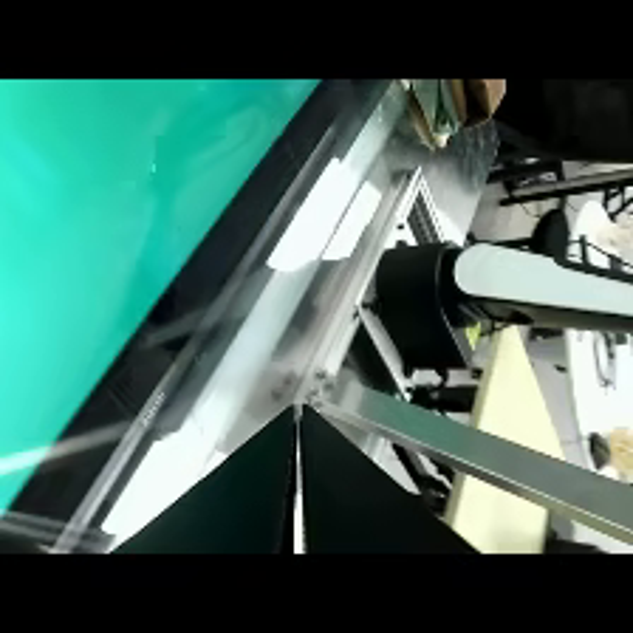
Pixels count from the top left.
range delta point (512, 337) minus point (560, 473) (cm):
58.3
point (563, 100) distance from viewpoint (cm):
153.8
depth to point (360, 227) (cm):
75.0
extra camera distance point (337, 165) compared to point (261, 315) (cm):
11.8
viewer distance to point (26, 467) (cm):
41.5
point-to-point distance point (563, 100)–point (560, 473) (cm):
131.9
